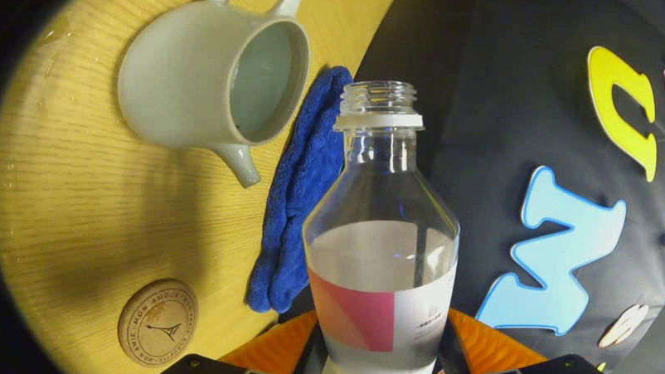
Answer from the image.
Estimate how far the teapot at x=214, y=78 lies from point x=159, y=187 in the physical scene.
Answer: In the real scene, point x=159, y=187 and the teapot at x=214, y=78 are separated by 10.5 centimetres, point to point.
Find how much deeper point x=486, y=83 is than the teapot at x=214, y=78 in this image.
Answer: Point x=486, y=83 sits deeper in the scene than the teapot at x=214, y=78, by 30.9 centimetres.
Estimate the camera's range to point x=255, y=157.
Answer: The scene depth at point x=255, y=157 is 25.0 centimetres.
Tell me the distance between point x=364, y=78 and point x=486, y=83.
Answer: The direct distance between point x=364, y=78 and point x=486, y=83 works out to 22.4 centimetres.
More than 30 centimetres between the camera and point x=469, y=60? (Y/N)
Answer: Y
Taking depth into account, what's the distance between point x=245, y=217 and point x=469, y=60?
Answer: Going straight from point x=245, y=217 to point x=469, y=60 covers 47.4 centimetres.
